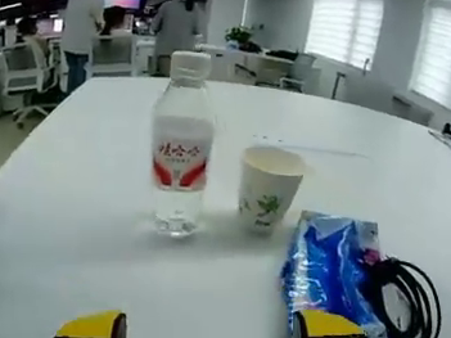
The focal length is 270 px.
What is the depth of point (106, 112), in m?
0.582
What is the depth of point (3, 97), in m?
2.353
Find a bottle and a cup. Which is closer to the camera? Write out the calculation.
Bottle: pixel (184, 120), depth ≈ 21.2 cm
Cup: pixel (270, 170), depth ≈ 26.5 cm
Depths: 21.2 < 26.5
Answer: bottle
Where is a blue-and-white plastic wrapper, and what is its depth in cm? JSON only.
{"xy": [333, 248], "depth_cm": 24.2}
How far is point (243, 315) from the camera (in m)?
0.212
